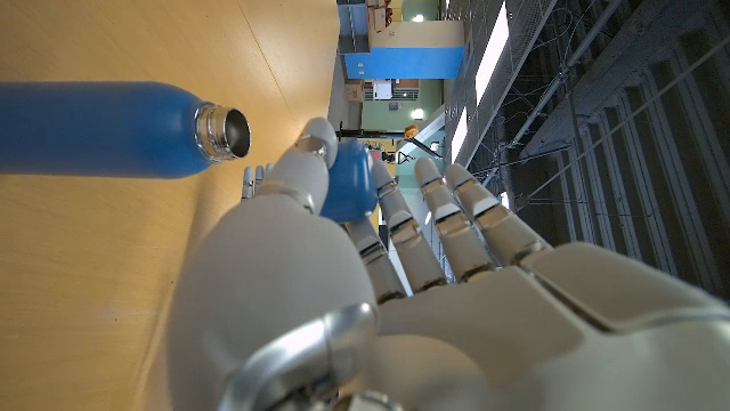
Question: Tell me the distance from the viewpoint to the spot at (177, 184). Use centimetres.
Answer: roughly 42.6 cm

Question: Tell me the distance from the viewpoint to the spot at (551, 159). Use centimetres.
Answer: roughly 450.3 cm

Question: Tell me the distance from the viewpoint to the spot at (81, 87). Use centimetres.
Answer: roughly 18.3 cm

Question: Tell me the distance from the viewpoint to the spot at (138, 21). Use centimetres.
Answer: roughly 35.1 cm

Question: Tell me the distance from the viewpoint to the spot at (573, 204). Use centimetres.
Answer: roughly 389.5 cm

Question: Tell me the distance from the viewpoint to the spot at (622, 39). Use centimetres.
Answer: roughly 271.4 cm

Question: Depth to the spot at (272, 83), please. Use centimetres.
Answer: roughly 74.3 cm

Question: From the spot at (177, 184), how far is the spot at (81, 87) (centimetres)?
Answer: roughly 27.0 cm

